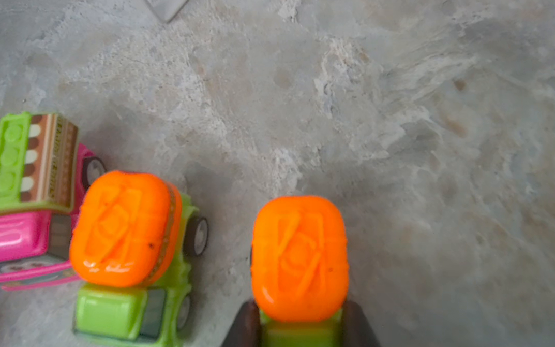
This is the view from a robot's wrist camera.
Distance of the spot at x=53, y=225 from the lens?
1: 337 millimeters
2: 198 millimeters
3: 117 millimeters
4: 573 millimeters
3

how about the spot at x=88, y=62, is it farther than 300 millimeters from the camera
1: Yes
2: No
2

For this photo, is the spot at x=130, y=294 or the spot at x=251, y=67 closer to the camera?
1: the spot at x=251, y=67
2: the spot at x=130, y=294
2

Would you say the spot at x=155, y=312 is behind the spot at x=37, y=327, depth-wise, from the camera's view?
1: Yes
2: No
2

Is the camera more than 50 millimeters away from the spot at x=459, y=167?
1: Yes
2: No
1

